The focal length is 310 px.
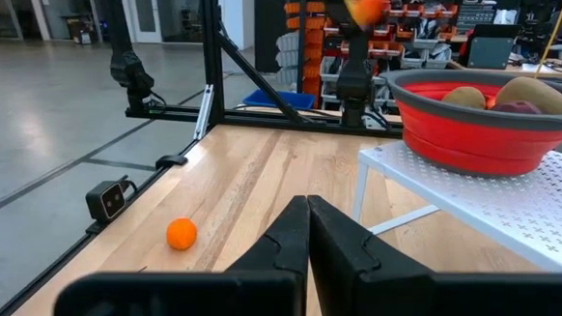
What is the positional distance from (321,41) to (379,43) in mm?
526

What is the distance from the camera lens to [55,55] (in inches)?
207.06

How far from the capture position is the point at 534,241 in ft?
0.794

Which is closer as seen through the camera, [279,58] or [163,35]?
[279,58]

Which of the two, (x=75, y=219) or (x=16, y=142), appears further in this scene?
(x=16, y=142)

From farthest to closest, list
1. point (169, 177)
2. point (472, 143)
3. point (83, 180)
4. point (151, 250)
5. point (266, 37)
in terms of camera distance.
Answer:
point (266, 37), point (83, 180), point (169, 177), point (151, 250), point (472, 143)

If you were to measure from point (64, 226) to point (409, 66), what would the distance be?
2356 millimetres

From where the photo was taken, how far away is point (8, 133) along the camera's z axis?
109.43 inches

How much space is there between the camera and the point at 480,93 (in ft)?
1.281

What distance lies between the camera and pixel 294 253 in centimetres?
6.5

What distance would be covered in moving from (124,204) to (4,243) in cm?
161.8

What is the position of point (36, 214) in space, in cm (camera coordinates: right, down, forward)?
(-142.5, 32.6, 176.6)

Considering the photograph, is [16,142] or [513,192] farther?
[16,142]

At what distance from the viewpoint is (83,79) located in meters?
4.455

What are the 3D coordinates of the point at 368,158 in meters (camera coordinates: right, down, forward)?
(0.105, 0.000, 0.376)

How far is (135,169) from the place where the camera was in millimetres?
2255

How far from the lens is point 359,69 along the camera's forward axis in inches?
28.93

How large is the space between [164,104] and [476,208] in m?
0.836

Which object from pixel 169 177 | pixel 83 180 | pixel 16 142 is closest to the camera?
pixel 169 177

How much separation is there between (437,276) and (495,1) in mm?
5294

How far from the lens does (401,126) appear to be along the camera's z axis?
0.803m

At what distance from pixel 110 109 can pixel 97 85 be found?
1.160 meters

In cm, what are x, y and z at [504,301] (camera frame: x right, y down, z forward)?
(2.5, 1.6, 3.5)
